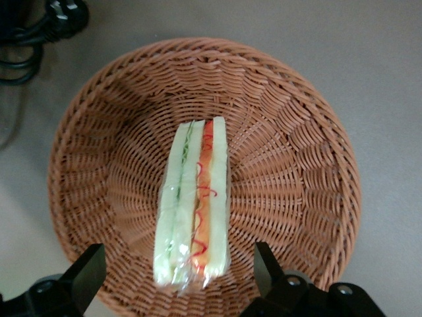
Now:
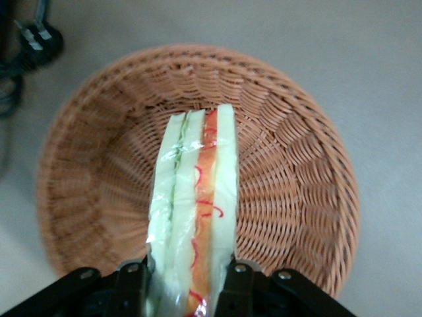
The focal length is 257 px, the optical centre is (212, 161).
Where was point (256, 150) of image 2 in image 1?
[268, 150]
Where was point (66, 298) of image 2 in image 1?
on the gripper
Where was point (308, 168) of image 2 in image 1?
[316, 174]
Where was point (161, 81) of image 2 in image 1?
[186, 71]
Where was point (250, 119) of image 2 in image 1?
[267, 120]
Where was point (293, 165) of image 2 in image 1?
[302, 169]
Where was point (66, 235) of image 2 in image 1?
[73, 208]
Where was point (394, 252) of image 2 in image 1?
[382, 262]
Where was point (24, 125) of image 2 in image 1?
[38, 93]
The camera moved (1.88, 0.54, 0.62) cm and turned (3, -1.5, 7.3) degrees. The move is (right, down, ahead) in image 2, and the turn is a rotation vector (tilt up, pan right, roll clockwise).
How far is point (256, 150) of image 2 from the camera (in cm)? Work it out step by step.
In image 1: (268, 150)
Lens distortion: small
With the camera's turn undone = (268, 150) rotated by (-3, 1.5, -7.3) degrees = (274, 156)
Disparity in x = 274 - 256 = 18 px
Pixels from centre = 274 - 212 = 62 px
Depth = (focal length × move right - pixels from centre × move ahead) / disparity = (257 × 1.88 - 62 × 0.62) / 18 = (483.16 - 38.44) / 18 = 444.72 / 18 = 24.7 cm
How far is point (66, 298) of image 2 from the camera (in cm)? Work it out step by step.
In image 1: it moves with the camera, so can't triangulate
Depth ≈ 9.4 cm
